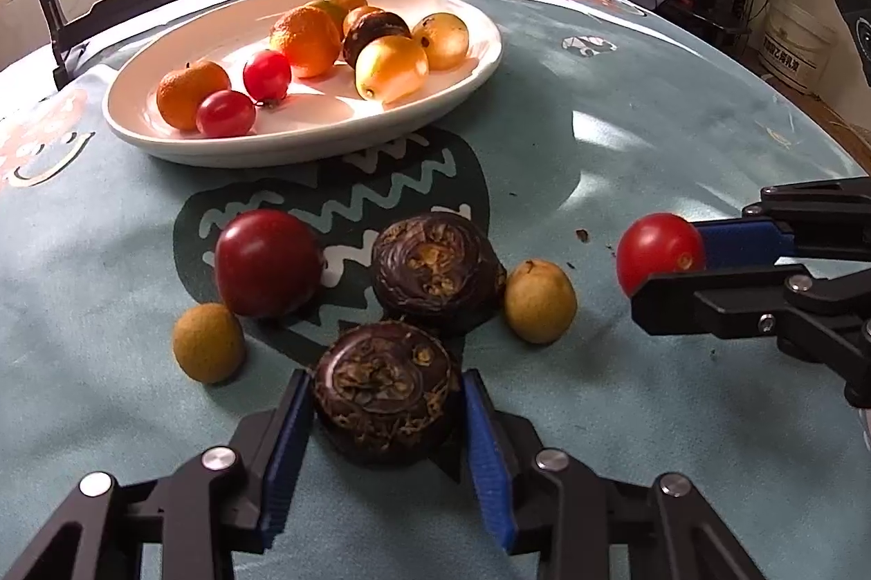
For grasp planning, which is the physically smaller object: the red fruit @ (266, 254) or the small yellow fruit @ (539, 298)? small yellow fruit
Please state whether the white plate @ (316, 114) is down or up from the small yellow fruit @ (539, 298) in the image frame. up
Judging by depth from the camera, is the white plate @ (316, 114) farther or closer than the red fruit @ (266, 254)? farther
